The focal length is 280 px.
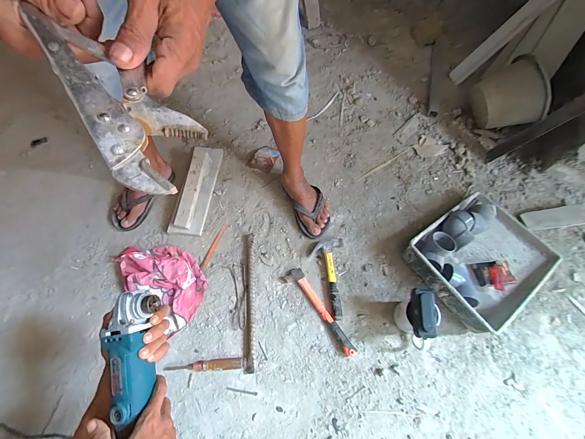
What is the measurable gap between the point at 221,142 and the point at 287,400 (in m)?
0.83

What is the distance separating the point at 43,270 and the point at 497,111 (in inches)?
62.71

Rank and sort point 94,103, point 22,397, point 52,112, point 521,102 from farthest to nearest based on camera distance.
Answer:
point 52,112
point 521,102
point 22,397
point 94,103

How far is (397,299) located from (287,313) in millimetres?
309

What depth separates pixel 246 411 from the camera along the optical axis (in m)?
0.67

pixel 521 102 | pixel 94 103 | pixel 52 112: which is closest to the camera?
pixel 94 103

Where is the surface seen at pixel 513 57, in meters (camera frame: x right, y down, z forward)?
(0.816, -0.599, 1.036)

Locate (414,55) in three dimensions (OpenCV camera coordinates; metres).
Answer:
(0.548, -0.734, 1.257)

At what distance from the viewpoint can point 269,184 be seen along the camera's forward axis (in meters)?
0.94

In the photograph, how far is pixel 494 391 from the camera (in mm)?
666

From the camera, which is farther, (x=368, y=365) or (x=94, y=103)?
(x=368, y=365)

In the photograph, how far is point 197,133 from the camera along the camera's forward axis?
234mm

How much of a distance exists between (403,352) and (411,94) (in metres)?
0.99

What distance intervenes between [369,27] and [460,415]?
1.57 metres

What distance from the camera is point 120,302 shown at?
1.483 feet

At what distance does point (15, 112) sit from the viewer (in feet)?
3.55

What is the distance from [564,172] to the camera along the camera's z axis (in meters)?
0.92

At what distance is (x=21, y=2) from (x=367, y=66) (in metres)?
1.20

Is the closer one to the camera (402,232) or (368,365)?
(368,365)

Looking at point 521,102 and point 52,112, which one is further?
point 52,112

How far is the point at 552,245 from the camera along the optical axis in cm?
87.7

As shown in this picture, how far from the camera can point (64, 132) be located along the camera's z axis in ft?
3.43

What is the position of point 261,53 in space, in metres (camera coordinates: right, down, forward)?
(-0.051, -0.275, 0.464)
